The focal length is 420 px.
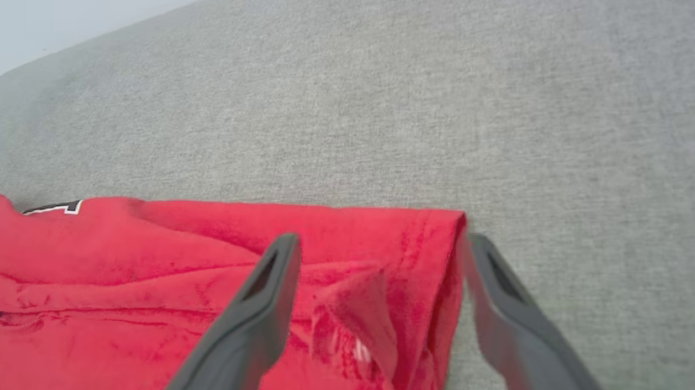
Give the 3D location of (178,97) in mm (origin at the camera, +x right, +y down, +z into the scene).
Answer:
(-121, -69, 309)

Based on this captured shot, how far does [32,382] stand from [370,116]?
0.724ft

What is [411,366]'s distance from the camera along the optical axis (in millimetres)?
133

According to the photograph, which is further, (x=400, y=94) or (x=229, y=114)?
(x=229, y=114)

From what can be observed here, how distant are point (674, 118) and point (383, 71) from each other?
0.471ft

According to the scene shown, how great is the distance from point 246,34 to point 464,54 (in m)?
0.182

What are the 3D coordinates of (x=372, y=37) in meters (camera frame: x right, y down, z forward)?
(0.016, -0.098, 0.262)

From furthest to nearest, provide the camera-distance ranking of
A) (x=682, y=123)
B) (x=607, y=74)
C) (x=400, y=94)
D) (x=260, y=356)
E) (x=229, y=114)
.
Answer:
(x=229, y=114)
(x=400, y=94)
(x=607, y=74)
(x=682, y=123)
(x=260, y=356)

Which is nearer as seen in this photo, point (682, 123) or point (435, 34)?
point (682, 123)

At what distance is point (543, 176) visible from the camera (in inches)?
6.58

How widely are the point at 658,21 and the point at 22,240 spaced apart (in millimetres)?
368

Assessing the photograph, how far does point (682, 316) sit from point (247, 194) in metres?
0.196

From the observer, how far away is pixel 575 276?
14.3cm

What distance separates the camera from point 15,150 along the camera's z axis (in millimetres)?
372

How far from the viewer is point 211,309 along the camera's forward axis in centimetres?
18.2

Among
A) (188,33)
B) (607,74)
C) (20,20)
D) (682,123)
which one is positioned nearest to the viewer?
(682,123)

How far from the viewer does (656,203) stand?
145 mm

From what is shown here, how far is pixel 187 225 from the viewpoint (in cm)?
21.7

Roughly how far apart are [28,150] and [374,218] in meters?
0.339

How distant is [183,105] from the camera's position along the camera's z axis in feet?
0.985

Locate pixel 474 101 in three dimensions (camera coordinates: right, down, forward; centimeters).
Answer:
(6.3, -4.6, 20.2)

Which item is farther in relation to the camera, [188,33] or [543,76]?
[188,33]

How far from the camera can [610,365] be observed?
0.126 meters
